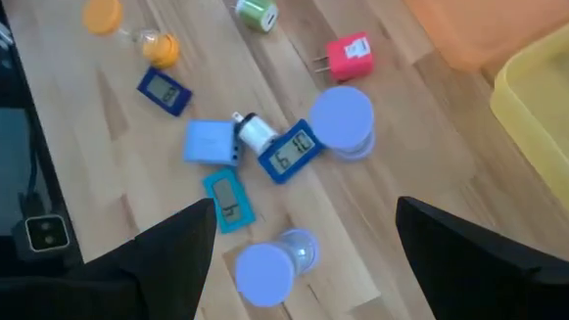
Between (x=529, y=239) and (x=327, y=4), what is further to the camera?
(x=327, y=4)

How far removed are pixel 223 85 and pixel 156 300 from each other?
321mm

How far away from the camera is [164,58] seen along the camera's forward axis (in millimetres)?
374

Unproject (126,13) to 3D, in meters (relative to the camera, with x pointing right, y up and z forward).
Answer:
(-0.212, 0.197, 0.417)

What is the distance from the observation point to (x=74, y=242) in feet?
1.318

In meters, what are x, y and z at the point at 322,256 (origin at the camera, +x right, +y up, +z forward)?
(0.037, -0.094, 0.311)

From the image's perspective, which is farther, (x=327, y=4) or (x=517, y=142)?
(x=327, y=4)

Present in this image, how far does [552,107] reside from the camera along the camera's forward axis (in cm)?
26.4

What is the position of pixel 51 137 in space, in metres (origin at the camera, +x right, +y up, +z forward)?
(-0.327, 0.032, 0.437)

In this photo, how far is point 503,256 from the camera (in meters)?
0.066

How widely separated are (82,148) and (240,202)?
0.811 ft

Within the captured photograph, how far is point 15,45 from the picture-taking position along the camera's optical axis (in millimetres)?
480

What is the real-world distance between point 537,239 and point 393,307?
13.2 cm

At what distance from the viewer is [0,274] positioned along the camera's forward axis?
359 millimetres

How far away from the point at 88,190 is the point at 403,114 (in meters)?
0.391

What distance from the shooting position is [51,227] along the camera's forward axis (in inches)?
15.12

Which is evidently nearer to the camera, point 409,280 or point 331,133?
point 331,133

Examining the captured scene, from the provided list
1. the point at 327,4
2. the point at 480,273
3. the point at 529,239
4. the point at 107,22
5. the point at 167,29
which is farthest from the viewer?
the point at 167,29

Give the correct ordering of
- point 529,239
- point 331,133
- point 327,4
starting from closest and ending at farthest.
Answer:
point 331,133 → point 529,239 → point 327,4

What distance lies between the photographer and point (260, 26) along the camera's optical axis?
0.336 metres

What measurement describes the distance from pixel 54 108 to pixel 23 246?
19.3cm

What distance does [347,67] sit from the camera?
0.290m

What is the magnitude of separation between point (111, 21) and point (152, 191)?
0.189 metres
